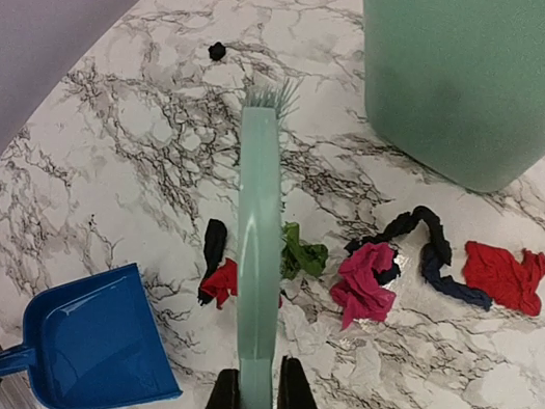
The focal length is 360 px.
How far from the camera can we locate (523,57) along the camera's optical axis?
150 millimetres

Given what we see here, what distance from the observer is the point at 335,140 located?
0.368 meters

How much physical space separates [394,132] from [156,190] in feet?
0.846

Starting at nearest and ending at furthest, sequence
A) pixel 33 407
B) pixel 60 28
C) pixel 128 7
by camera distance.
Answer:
1. pixel 33 407
2. pixel 60 28
3. pixel 128 7

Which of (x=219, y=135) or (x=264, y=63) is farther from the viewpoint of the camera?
(x=264, y=63)

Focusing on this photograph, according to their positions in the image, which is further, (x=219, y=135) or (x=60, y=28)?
(x=60, y=28)

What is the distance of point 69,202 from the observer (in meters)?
0.397

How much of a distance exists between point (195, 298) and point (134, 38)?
402 mm

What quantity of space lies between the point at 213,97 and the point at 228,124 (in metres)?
0.047

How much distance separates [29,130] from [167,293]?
1.188 feet

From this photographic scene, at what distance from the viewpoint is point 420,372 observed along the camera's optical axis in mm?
279

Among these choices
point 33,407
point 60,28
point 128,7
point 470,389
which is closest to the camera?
point 470,389

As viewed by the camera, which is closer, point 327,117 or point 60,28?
point 327,117

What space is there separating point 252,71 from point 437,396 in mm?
405

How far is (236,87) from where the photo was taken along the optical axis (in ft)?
1.353

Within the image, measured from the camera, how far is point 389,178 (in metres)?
0.346

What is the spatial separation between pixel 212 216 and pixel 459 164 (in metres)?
0.244

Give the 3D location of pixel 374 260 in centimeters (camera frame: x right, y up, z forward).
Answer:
(8.4, -4.5, 28.5)

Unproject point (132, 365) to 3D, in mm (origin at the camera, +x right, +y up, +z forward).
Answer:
(-108, -128, 247)

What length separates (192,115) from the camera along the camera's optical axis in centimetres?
40.9

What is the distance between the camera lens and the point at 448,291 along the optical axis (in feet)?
0.947

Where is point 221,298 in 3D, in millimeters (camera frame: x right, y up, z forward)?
(-46, -87, 320)

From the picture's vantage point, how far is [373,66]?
0.270 metres
